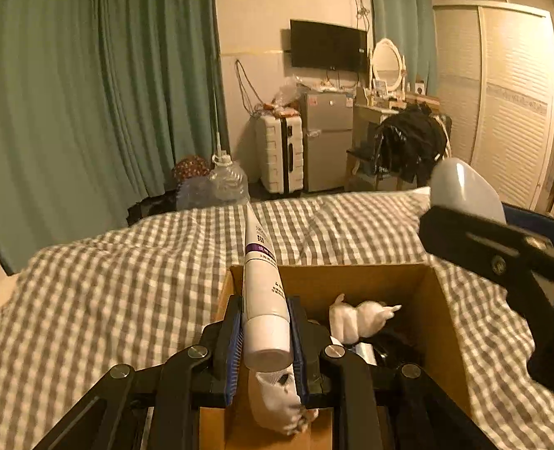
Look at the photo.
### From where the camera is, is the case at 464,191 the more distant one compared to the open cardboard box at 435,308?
no

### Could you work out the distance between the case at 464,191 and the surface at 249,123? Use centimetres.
213.7 centimetres

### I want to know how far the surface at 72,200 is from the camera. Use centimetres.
95.5 centimetres

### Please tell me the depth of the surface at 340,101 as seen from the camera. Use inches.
68.5 inches

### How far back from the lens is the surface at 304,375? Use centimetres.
6.9 centimetres

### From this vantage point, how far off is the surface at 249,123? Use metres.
2.019 metres

